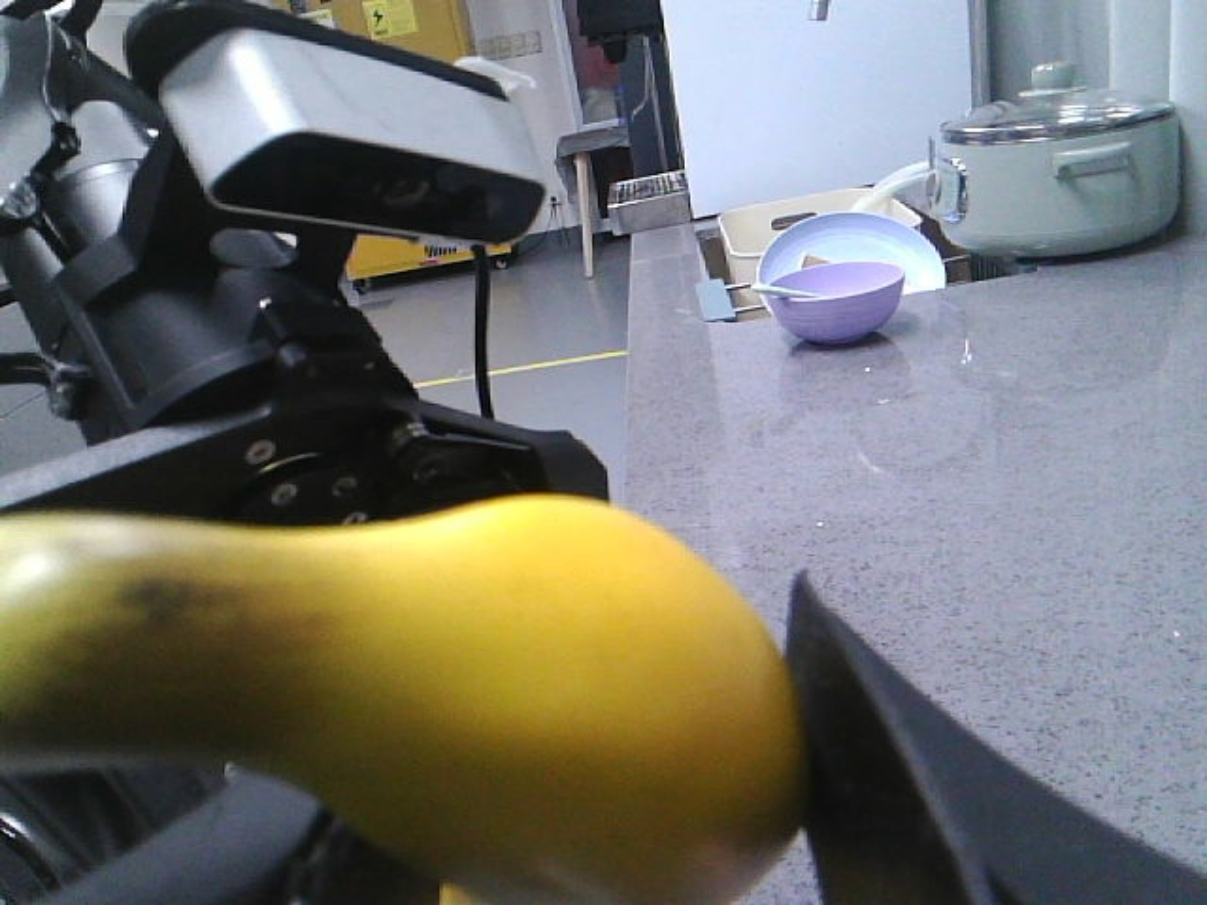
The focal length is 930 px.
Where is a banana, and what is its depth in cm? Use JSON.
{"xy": [517, 687], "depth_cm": 6.9}
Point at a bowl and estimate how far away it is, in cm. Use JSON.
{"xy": [857, 300], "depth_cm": 82.9}
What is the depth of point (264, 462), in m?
0.178
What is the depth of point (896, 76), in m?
1.456
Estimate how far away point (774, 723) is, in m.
0.084
